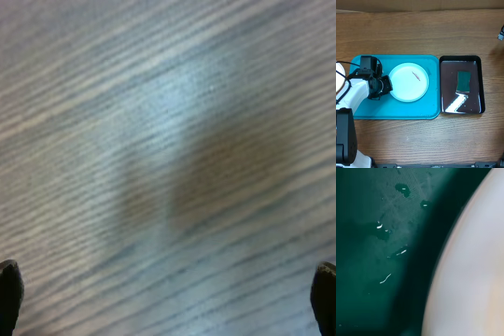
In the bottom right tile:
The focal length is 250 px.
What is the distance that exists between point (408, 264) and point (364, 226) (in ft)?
0.07

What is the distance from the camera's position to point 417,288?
0.329 ft

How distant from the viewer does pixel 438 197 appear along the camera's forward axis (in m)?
0.10

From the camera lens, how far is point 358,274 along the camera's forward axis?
9.3 centimetres

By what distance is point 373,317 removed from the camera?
9.8 cm

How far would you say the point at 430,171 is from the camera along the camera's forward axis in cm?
9.4

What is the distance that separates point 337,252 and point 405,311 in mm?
36

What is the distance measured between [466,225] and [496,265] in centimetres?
2.2

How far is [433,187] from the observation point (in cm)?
9.5

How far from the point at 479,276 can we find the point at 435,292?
0.78 inches

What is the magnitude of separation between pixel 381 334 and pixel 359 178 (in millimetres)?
61

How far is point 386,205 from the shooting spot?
91 millimetres

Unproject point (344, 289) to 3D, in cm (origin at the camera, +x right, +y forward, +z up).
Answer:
(-2.8, 9.2, -1.4)

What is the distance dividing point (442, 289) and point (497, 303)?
2.7 cm

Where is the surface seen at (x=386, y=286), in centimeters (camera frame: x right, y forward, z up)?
(-1.3, 9.7, -1.4)

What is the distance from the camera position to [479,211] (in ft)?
0.33

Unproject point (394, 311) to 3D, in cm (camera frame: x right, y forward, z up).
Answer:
(-1.0, 10.0, -2.4)

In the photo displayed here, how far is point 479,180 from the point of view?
0.10m
